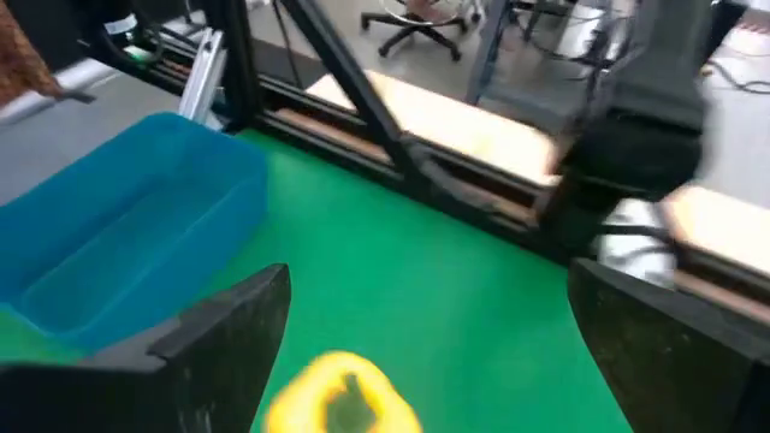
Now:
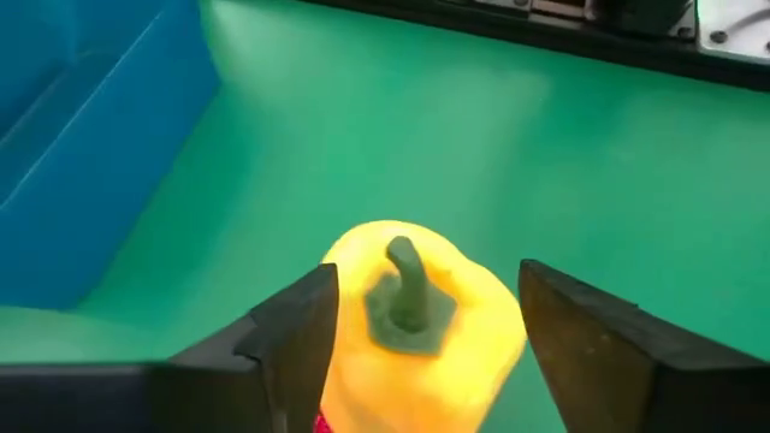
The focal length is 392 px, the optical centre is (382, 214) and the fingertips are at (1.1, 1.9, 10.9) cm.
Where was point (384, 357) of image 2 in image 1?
out of view
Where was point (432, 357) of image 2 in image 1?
out of view
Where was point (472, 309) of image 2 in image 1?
[386, 424]
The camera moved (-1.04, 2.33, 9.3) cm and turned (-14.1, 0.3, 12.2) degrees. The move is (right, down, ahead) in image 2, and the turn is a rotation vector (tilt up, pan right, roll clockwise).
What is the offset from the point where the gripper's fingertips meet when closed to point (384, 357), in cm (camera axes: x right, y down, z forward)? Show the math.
Match in image 1: out of view, so can't triangulate
Estimated depth: about 11.3 cm
Right of the camera = (x - centre x) * depth / focal length = (384 - 382) * 11.3 / 392 = 0.1 cm
Down from the camera = (y - centre y) * depth / focal length = (357 - 214) * 11.3 / 392 = 4.1 cm
From the fingertips = (right, down, depth) - fingertips = (0.1, 4.1, 11.3) - (1.1, 1.9, 10.9) = (-1.0, 2.2, 0.4) cm
Between the fingers? no
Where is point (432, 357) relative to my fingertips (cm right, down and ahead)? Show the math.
Match in image 1: out of view, so can't triangulate
Estimated depth: about 11.4 cm
Right of the camera = (x - centre x) * depth / focal length = (432 - 382) * 11.4 / 392 = 1.5 cm
Down from the camera = (y - centre y) * depth / focal length = (357 - 214) * 11.4 / 392 = 4.2 cm
From the fingertips = (right, down, depth) - fingertips = (1.5, 4.2, 11.4) - (1.1, 1.9, 10.9) = (0.4, 2.3, 0.5) cm
Between the fingers? no
